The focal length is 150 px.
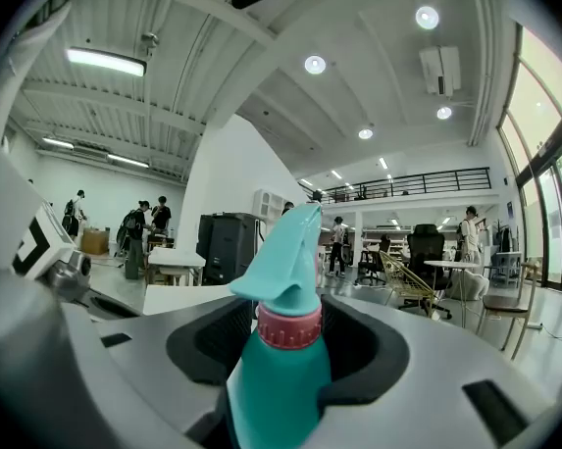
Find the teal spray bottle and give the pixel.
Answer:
[280, 376]

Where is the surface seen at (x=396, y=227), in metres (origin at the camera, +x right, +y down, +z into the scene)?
(4.215, 0.135, 4.528)

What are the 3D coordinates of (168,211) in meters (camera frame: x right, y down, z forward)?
(-3.010, -0.345, 3.414)

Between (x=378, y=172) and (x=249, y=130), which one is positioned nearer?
(x=249, y=130)

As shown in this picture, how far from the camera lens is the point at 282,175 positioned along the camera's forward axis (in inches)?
150.90

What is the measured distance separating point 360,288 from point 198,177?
328.8 centimetres

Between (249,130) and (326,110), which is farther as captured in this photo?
(326,110)

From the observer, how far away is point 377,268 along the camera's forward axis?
8.732 ft

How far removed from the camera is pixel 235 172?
9.556ft

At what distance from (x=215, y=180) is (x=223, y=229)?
128.8cm

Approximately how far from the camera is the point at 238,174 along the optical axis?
2.958 m

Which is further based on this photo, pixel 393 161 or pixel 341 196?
pixel 341 196

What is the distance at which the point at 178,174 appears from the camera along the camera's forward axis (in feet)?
12.749

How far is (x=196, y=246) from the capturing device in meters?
1.768

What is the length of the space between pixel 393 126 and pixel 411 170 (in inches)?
64.55

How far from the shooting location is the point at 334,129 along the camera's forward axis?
4933 mm

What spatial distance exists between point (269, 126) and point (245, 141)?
9.169 feet

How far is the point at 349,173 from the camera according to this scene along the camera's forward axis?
18.866ft
